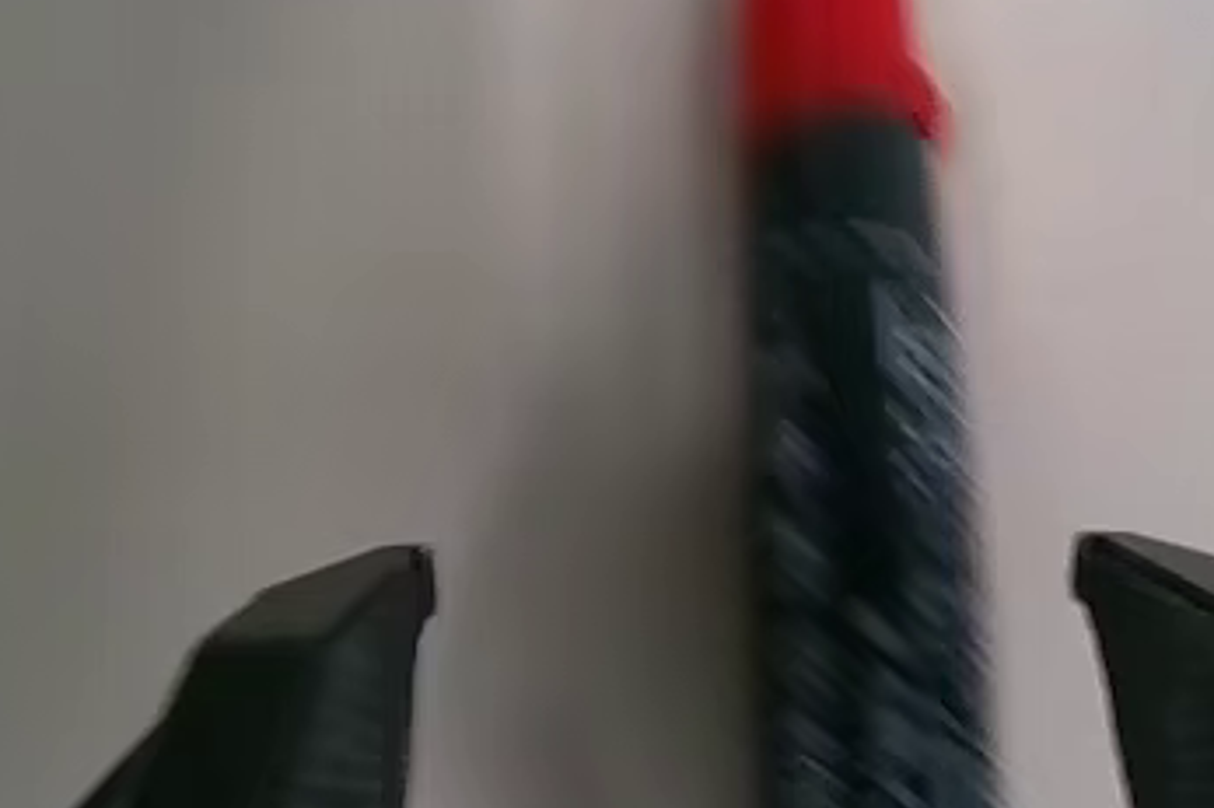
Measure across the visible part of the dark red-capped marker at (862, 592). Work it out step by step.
True span ~ 1.9 cm
Endpoints: (751, 603), (981, 582)
Span in the image = sqrt((981 - 751)**2 + (603 - 582)**2) = 231 px
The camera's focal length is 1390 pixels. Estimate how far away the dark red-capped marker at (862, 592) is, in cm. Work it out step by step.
Depth = focal length * true span / span in the image = 1390 * 1.9 / 231 = 11.4 cm
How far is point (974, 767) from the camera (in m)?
0.111
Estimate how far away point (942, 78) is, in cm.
14.9
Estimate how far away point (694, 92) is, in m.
0.144
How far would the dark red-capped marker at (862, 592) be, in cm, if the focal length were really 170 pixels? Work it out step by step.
Depth = focal length * true span / span in the image = 170 * 1.9 / 231 = 1.4 cm
